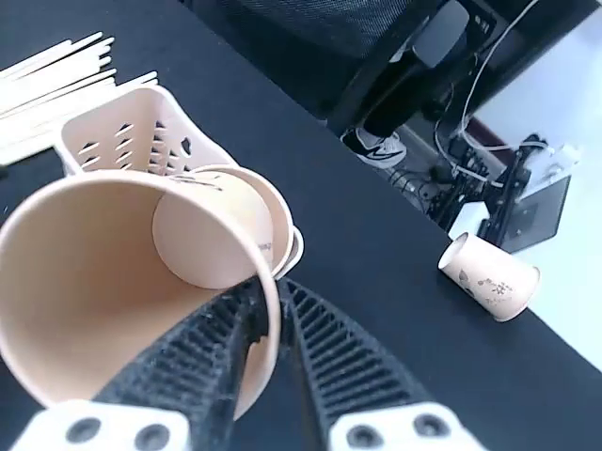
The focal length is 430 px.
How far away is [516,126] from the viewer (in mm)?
1670

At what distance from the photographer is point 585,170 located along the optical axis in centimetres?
115.6

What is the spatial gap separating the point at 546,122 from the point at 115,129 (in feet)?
5.452

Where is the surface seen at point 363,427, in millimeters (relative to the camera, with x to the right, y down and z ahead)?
(12, 38, 78)

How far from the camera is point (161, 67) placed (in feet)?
1.587

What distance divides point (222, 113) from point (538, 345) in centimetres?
44.7

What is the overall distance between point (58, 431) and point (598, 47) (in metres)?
1.707

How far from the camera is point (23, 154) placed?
1.267 ft

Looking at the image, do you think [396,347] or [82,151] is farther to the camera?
[396,347]

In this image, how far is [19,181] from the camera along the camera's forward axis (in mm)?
376

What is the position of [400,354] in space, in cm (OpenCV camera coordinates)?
(10.4, 13.4, 42.7)

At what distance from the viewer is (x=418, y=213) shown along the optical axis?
1.698 feet

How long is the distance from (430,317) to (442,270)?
0.188 ft

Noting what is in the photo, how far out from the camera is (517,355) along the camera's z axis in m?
0.474

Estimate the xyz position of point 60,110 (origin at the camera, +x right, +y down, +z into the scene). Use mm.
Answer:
(-229, -107, 418)

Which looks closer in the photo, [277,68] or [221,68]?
[221,68]

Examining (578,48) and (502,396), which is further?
(578,48)

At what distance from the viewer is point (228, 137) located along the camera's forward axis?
0.472 metres

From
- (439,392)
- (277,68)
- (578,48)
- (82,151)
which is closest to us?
(82,151)

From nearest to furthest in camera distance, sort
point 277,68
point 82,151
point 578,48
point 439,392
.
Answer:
1. point 82,151
2. point 439,392
3. point 277,68
4. point 578,48

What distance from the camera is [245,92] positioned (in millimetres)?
510

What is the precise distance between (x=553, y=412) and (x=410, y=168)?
1.158 meters
